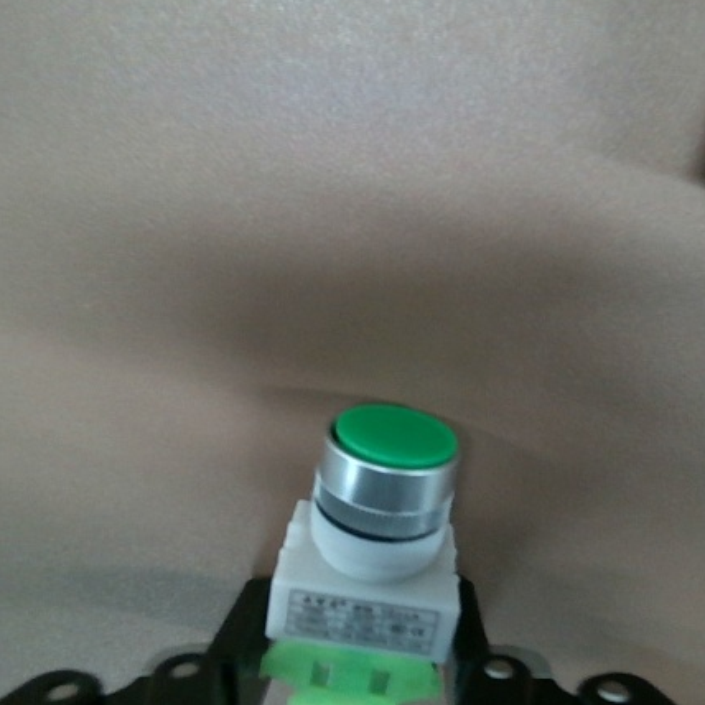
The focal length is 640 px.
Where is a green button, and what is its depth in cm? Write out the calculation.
Position in the image: (389, 435)
Edges: (333, 428), (457, 445)
Apparent size = sqrt((457 - 333)**2 + (445 - 428)**2) = 125 px
Physical size ~ 2.6 cm
Distance = focal length * physical size / apparent size = 640 * 2.6 / 125 = 13.3 cm
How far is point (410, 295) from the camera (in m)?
0.130
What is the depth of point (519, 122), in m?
0.118
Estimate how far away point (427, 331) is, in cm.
13.2
